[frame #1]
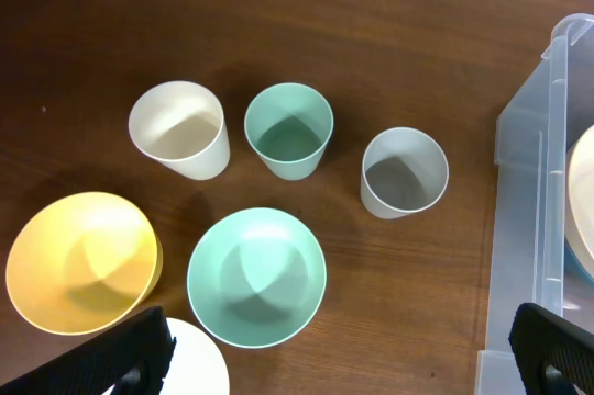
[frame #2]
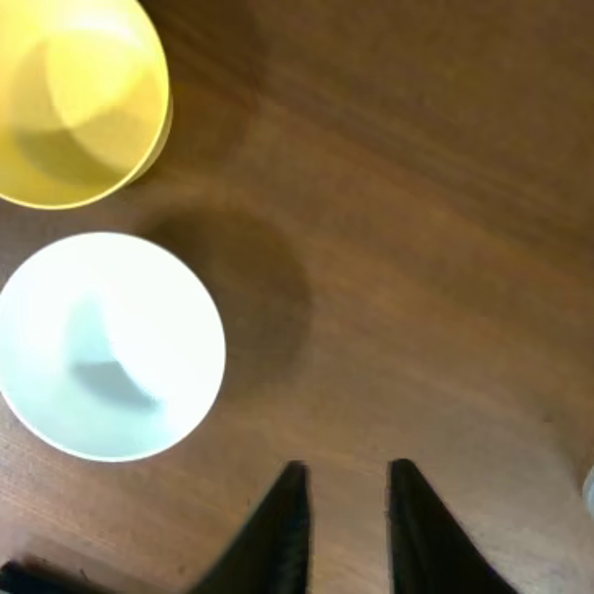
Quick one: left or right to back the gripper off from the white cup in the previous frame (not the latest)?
Left.
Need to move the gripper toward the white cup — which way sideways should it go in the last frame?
Left.
